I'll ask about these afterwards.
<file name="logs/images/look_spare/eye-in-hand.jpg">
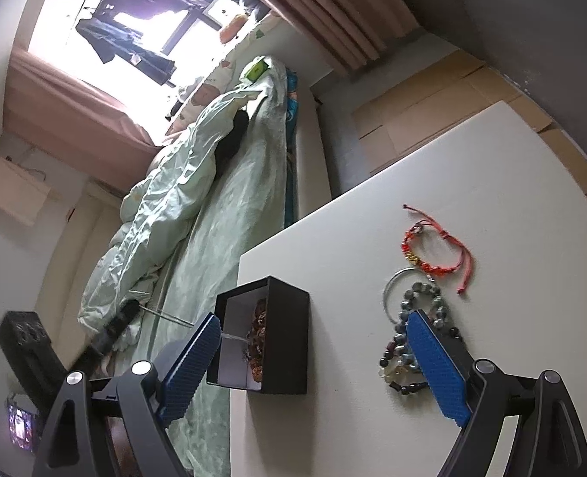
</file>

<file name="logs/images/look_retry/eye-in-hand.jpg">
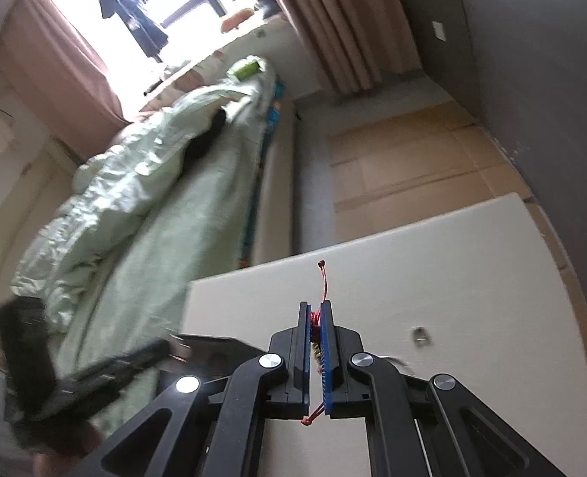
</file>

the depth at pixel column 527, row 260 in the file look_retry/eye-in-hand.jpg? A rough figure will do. ~17 cm
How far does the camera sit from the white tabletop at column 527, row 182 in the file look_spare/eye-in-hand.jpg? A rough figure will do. ~15 cm
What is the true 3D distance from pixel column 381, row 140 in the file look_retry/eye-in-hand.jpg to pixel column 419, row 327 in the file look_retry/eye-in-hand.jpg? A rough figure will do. ~105 cm
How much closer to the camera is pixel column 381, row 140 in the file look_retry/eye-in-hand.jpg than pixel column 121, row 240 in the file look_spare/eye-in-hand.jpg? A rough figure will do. 25 cm
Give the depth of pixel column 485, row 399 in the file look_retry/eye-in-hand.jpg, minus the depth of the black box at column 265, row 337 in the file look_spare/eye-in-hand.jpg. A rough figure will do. -10 cm
